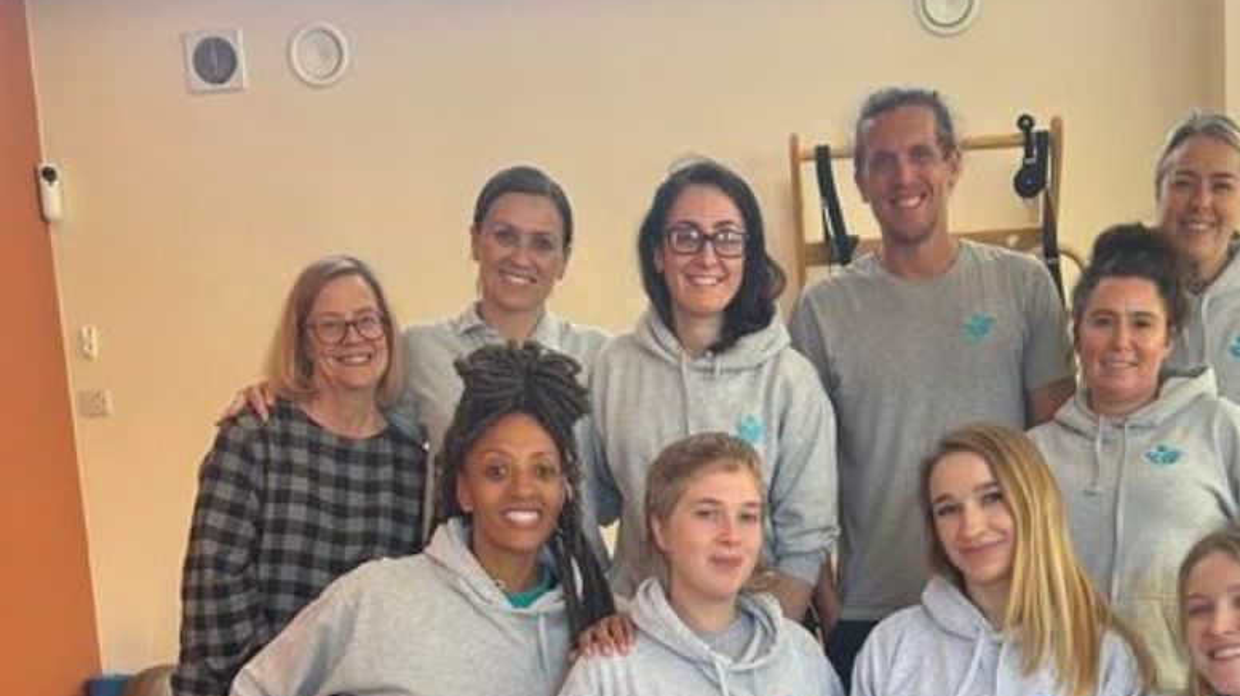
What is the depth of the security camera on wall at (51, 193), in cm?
460.5
